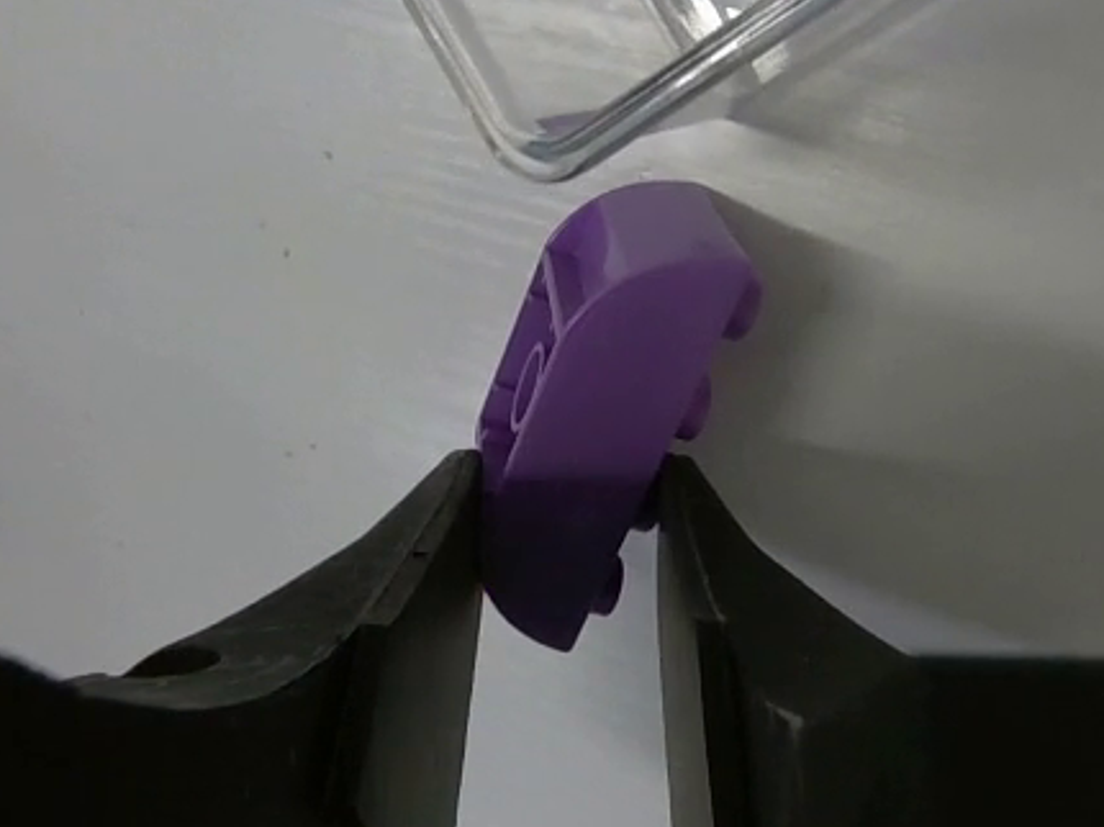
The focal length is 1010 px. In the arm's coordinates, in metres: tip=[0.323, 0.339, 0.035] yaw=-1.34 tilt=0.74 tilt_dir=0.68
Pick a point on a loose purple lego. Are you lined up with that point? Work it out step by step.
Loose purple lego: pixel (627, 342)
Where the gripper would land, going straight down: (571, 479)
Error right in the image ≈ 0.015 m
Error up in the image ≈ 0.024 m
Image right, in the arm's axes = (cos(yaw), sin(yaw)) = (cos(-1.34), sin(-1.34)) = (0.229, -0.973)
Image up, in the arm's axes = (-sin(yaw), cos(yaw)) = (0.973, 0.229)
Move = error right · image right + error up · image up = 0.015 · (0.229, -0.973) + 0.024 · (0.973, 0.229) = (0.027, -0.009) m
Goal = tip + move = (0.323, 0.339) + (0.027, -0.009) = (0.350, 0.330) m
Length of the move = √(0.027² + (-0.009)²) = 0.028 m
Lined up (within 0.02 m)? 0.028 ≥ 0.02, so no
